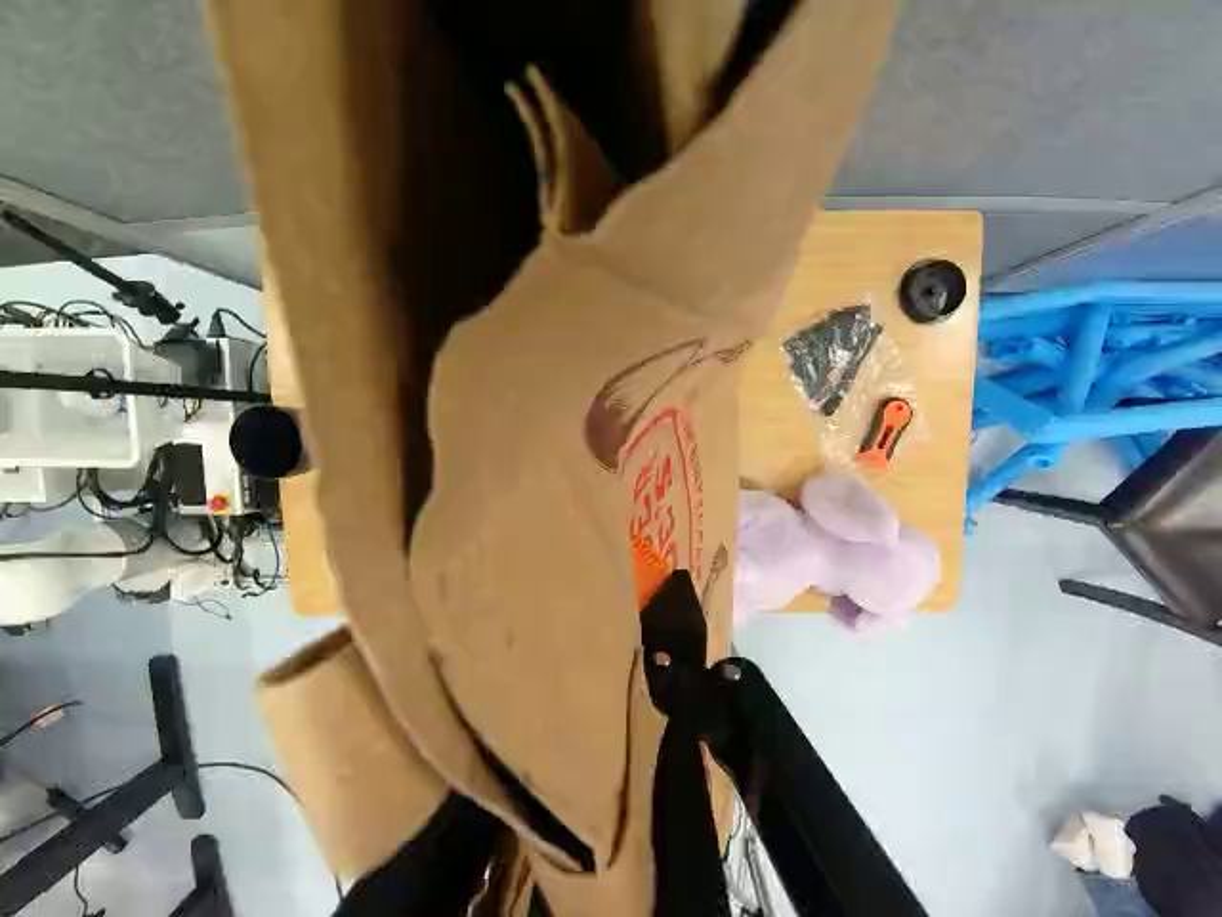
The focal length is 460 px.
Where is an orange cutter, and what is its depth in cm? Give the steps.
Pixel: (892, 415)
Opposite edges: (867, 467), (901, 398)
Apparent span = √((901 - 867)² + (467 - 398)²) = 77 px
Real span ≈ 10.9 cm
Distance = focal length × real span / apparent span = 460 × 10.9 / 77 = 65.1 cm
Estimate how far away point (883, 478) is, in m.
0.69
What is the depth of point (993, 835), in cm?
150.9
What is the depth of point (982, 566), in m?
1.41
